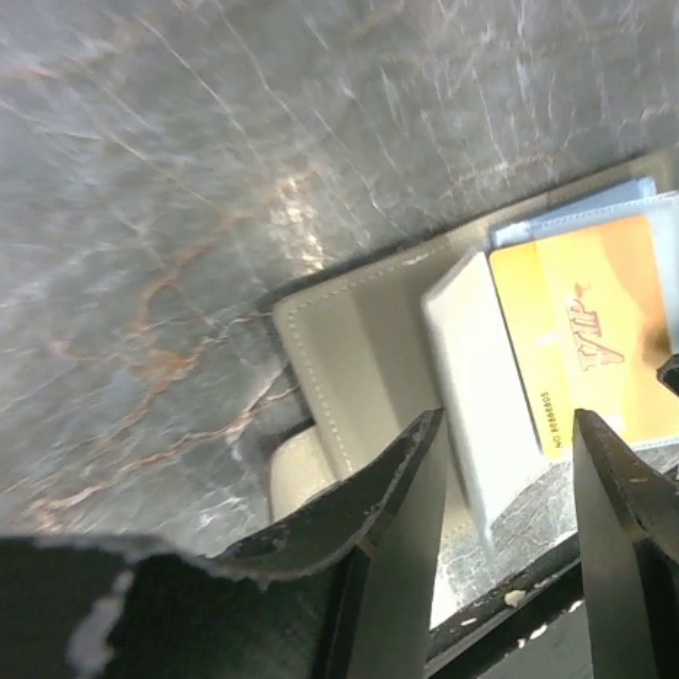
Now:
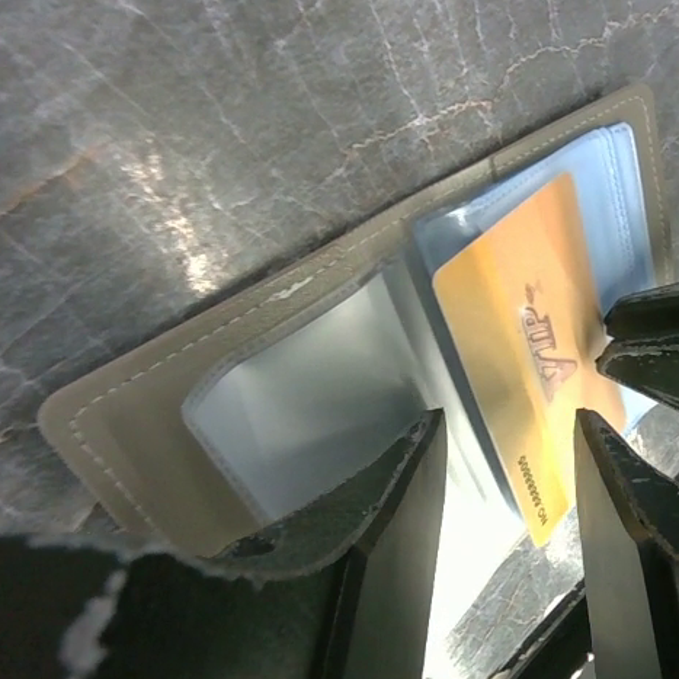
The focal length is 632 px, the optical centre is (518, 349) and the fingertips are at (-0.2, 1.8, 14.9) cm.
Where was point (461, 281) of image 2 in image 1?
[522, 271]
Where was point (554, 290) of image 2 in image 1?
[604, 293]
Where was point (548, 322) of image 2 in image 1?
[596, 315]
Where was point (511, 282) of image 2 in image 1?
[561, 279]
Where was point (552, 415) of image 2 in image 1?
[580, 378]
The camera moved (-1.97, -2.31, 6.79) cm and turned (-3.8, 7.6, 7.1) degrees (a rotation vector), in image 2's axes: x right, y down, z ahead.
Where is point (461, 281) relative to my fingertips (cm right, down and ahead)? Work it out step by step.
Match in image 1: (522, 271)
Lens distortion: small
Without the rotation = (522, 271) rotated by (3.8, -7.6, -7.1) degrees = (425, 233)
Shift in y = 233 - 281 = -48 px
Pixels from centre = 233 - 349 = -116 px
Depth = (focal length * move down - pixels from centre * move ahead) / shift = (632 * (-2.31) - (-116) * 6.79) / (-48) = (-1459.92 - (-787.64)) / (-48) = -672.28 / (-48) = 14.0 cm
Right of the camera = (x - centre x) * depth / focal length = (461 - 518) * 14.0 / 632 = -1.3 cm
Down from the camera = (y - centre y) * depth / focal length = (281 - 349) * 14.0 / 632 = -1.5 cm
From the fingertips = (right, down, depth) - fingertips = (-1.3, -1.5, 14.0) - (-0.2, 1.8, 14.9) = (-1.1, -3.3, -0.9) cm
Between the fingers? no
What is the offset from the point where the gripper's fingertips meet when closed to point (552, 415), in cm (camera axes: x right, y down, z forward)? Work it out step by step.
Match in image 1: (580, 378)
Lens distortion: small
Without the rotation = (580, 378) rotated by (3.8, -7.6, -7.1) degrees = (497, 333)
Shift in y = 333 - 415 = -82 px
Pixels from centre = 333 - 349 = -16 px
Depth = (focal length * move down - pixels from centre * move ahead) / shift = (632 * (-2.31) - (-16) * 6.79) / (-82) = (-1459.92 - (-108.64)) / (-82) = -1351.28 / (-82) = 16.5 cm
Right of the camera = (x - centre x) * depth / focal length = (552 - 518) * 16.5 / 632 = 0.9 cm
Down from the camera = (y - centre y) * depth / focal length = (415 - 349) * 16.5 / 632 = 1.7 cm
From the fingertips = (right, down, depth) - fingertips = (0.9, 1.7, 16.5) - (-0.2, 1.8, 14.9) = (1.1, -0.1, 1.6) cm
Between the fingers? maybe
